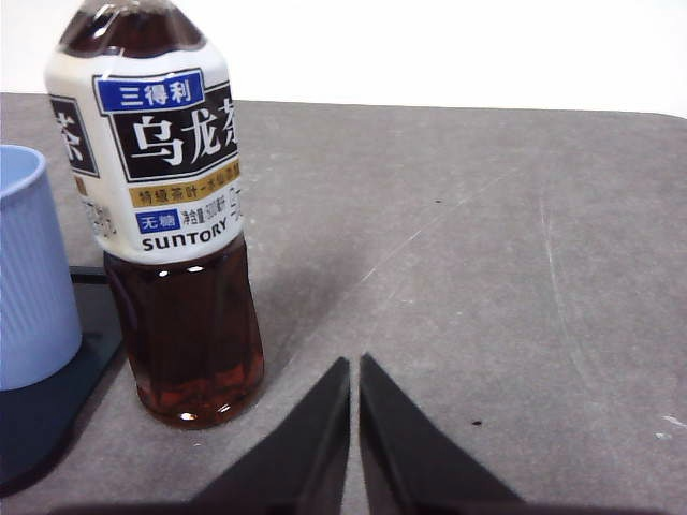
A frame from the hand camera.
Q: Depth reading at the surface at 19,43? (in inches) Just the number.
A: 25.7
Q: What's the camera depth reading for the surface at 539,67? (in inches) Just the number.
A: 25.6
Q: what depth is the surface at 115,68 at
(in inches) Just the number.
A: 6.2
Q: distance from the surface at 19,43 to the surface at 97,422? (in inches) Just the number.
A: 25.2
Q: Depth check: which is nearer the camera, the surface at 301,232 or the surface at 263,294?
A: surface at 263,294
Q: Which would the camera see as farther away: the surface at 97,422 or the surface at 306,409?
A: surface at 97,422
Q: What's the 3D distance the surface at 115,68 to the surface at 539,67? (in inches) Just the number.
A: 24.5
